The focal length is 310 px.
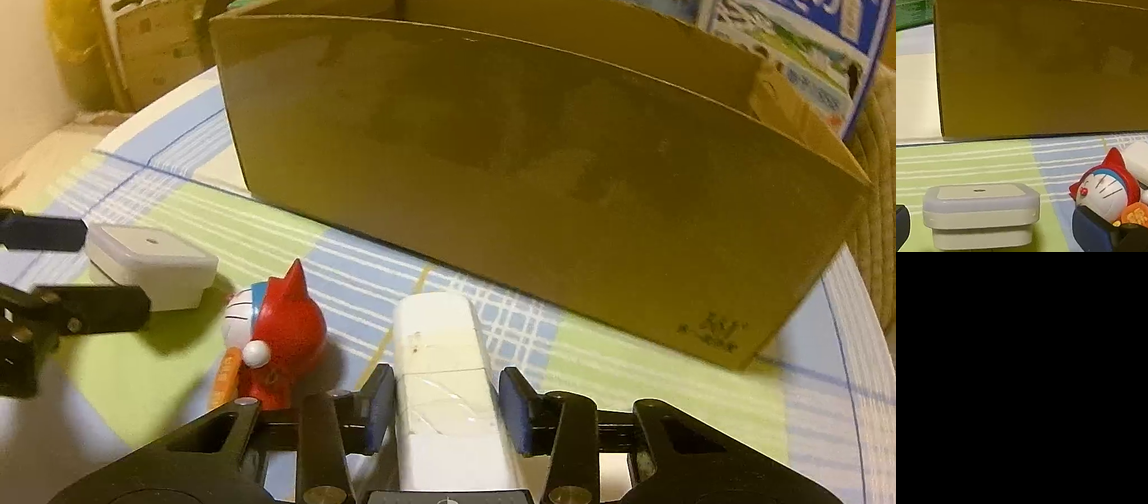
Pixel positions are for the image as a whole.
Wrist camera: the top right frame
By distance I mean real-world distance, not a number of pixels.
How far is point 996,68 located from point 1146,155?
0.144 metres

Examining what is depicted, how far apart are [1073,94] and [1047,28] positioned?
0.215 feet

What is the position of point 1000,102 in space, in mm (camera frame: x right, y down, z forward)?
(-17, -19, 249)

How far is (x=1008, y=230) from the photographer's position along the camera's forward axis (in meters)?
0.154

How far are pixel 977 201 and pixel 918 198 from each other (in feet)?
0.278

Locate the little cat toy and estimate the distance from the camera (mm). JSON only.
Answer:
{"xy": [1110, 192], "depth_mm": 187}

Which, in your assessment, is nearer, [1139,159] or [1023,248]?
[1023,248]

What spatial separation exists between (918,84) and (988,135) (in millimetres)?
116

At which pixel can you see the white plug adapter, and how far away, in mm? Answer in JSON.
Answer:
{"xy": [981, 216], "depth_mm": 149}

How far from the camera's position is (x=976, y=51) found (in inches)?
8.48

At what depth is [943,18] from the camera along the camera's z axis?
0.640 ft

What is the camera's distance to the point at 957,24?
0.199 m

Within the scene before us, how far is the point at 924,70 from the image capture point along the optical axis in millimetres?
352

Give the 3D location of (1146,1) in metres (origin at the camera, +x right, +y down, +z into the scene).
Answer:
(0.195, -0.190, 0.425)

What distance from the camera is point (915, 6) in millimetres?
424

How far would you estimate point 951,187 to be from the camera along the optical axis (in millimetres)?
166

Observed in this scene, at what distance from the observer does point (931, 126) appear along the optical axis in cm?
27.9

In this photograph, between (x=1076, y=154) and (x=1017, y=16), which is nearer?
(x=1017, y=16)

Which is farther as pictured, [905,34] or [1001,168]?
[905,34]
